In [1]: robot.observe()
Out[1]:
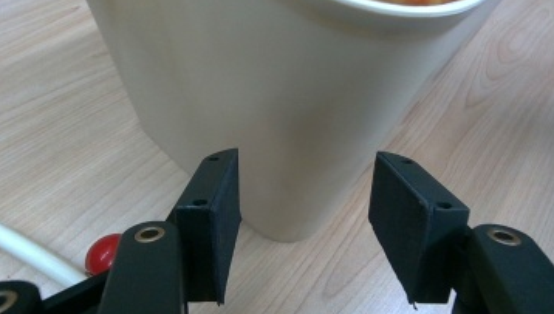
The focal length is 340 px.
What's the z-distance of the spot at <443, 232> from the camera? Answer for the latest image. 74 mm
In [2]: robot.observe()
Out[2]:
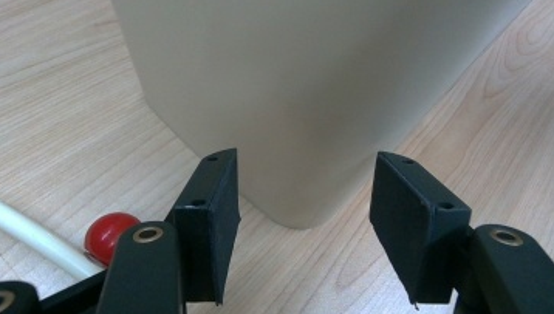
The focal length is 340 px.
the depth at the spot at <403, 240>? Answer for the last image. 84 mm
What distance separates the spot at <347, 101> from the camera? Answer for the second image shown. 94 mm
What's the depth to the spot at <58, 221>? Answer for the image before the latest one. 175 mm
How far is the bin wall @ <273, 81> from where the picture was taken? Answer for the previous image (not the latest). 92 mm
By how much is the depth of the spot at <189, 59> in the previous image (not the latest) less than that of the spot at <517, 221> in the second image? 79 mm
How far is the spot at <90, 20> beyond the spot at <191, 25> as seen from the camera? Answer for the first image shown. 163 mm
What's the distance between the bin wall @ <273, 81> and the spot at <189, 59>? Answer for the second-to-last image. 40 mm
